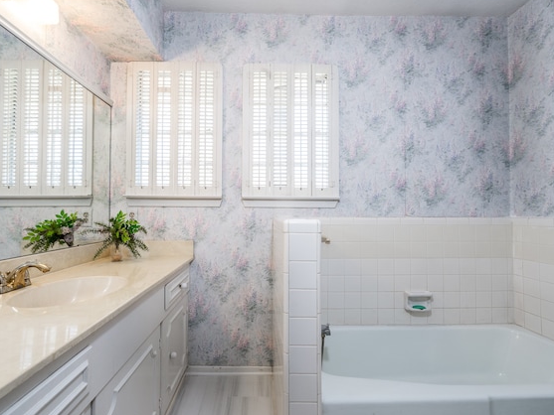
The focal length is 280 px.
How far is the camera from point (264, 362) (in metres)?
2.03

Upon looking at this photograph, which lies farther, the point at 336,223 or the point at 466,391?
the point at 336,223

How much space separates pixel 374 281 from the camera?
6.63 ft

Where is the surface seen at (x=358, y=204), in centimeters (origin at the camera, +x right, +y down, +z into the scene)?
(60, -2, 210)

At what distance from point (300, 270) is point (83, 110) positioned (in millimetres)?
1644

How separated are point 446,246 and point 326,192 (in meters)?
0.94

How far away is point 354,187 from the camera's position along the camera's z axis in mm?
2098

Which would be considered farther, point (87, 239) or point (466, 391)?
point (87, 239)

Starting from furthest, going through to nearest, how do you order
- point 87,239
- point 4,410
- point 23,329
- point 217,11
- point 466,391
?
point 217,11 → point 87,239 → point 466,391 → point 23,329 → point 4,410

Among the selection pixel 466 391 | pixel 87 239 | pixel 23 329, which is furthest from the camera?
pixel 87 239

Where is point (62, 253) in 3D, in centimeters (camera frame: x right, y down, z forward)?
(-119, 26, 147)

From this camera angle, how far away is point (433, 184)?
2.13 meters

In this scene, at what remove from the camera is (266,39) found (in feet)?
6.80

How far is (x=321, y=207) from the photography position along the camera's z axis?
2.07m

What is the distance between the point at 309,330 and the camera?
1129mm

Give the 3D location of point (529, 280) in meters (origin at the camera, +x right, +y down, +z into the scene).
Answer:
(1.70, 0.50, 1.99)

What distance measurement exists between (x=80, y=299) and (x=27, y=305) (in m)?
0.23

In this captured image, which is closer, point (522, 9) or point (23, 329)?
point (23, 329)

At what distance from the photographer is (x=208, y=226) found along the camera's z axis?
2.03 meters

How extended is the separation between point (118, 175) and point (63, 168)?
1.60ft

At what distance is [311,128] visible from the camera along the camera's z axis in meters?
2.05

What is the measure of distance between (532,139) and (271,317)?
2.18m

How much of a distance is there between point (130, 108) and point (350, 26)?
1730 mm
